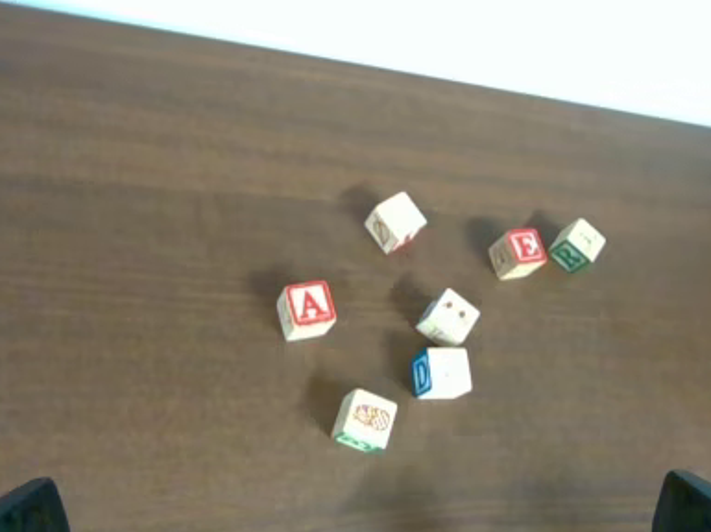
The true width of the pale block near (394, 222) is 42 millimeters.
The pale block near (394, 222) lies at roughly 456 millimeters from the camera.
